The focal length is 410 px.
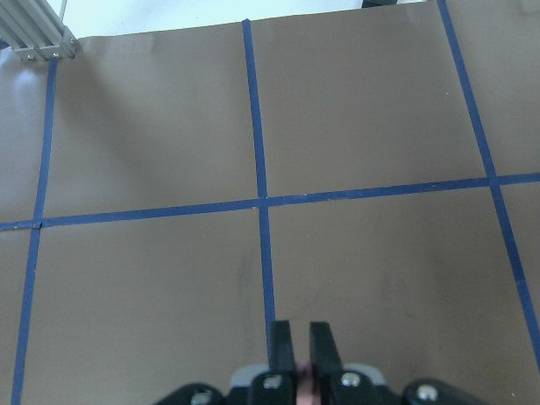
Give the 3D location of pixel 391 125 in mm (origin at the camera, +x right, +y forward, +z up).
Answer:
(132, 444, 83)

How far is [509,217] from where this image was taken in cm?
40.3

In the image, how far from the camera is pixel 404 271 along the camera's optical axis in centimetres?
39.4

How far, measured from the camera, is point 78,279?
1.357 ft

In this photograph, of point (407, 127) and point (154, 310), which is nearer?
point (154, 310)

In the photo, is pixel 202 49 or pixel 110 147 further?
pixel 202 49

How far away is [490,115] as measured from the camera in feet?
1.440

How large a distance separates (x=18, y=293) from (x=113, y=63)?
0.923 ft

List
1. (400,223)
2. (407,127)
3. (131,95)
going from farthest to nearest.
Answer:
(131,95), (407,127), (400,223)

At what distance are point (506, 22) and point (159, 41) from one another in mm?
413

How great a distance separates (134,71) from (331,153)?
25.7 centimetres

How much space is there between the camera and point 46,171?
455mm

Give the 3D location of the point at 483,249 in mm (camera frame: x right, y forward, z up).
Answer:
(207, 395, -45)

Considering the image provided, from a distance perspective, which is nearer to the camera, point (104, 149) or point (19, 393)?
point (19, 393)

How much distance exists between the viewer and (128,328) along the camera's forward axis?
39.5cm

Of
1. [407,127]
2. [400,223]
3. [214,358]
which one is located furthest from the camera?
[407,127]

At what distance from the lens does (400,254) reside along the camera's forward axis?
399mm

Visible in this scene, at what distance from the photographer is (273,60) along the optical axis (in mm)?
480

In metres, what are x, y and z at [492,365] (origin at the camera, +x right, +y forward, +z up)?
(0.198, 0.363, -0.145)

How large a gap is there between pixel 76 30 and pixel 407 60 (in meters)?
0.487

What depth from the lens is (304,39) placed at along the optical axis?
487mm

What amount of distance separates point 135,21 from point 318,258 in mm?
465

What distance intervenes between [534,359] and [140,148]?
0.440 meters
